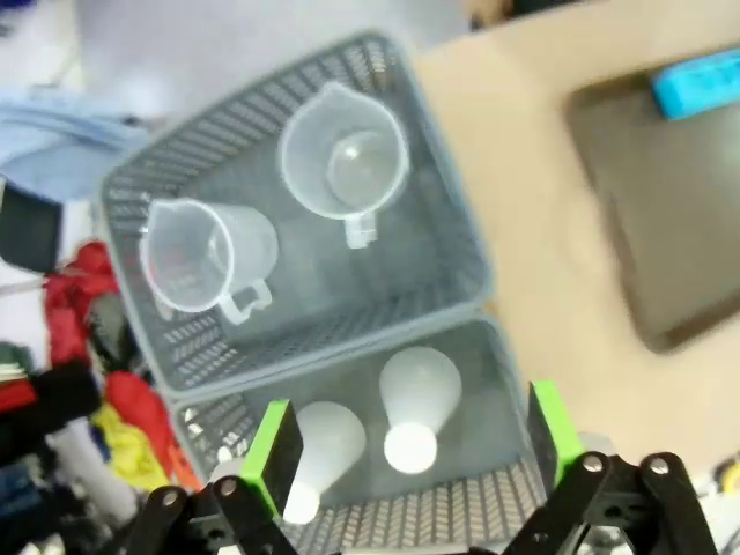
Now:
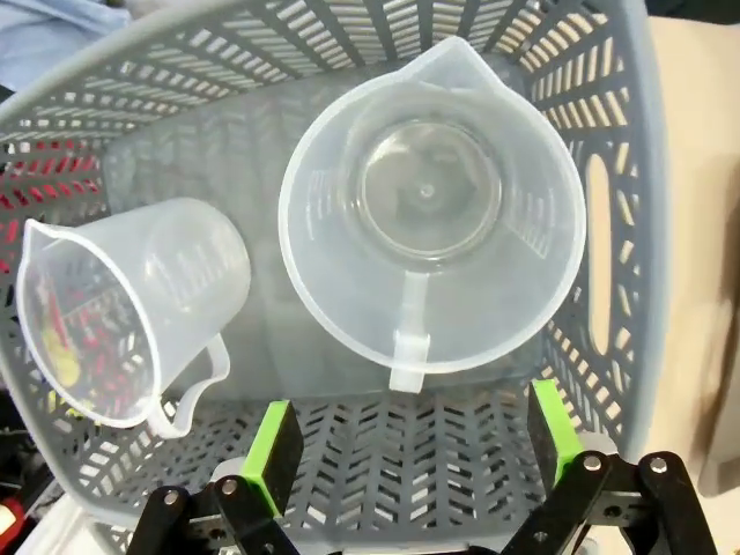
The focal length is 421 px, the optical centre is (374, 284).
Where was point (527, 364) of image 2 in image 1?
[456, 262]
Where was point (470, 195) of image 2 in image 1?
[389, 168]
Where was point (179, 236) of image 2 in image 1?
[236, 211]
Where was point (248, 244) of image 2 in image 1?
[274, 226]
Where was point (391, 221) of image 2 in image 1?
[350, 193]
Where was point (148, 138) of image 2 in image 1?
[207, 179]
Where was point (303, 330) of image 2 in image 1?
[313, 271]
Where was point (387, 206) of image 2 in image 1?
[346, 185]
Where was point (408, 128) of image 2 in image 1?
[348, 142]
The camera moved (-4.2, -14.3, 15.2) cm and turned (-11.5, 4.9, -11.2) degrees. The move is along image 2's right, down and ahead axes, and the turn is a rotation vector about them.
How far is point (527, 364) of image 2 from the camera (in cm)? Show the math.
In image 1: (456, 262)
Lens distortion: too large to triangulate
Depth by eye ≈ 25.6 cm
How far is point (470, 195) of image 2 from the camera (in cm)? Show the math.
In image 1: (389, 168)
Lens distortion: small
With the camera's turn undone = (389, 168) rotated by (11.5, -4.9, 11.2) degrees = (386, 73)
Disparity in y = 73 - 195 = -122 px
Pixels from centre = 73 - 284 = -211 px
Depth = (focal length * move down - pixels from centre * move ahead) / disparity = (421 * (-14.3) - (-211) * 15.2) / (-122) = (-6020.3 - (-3207.2)) / (-122) = -2813.1 / (-122) = 23.1 cm
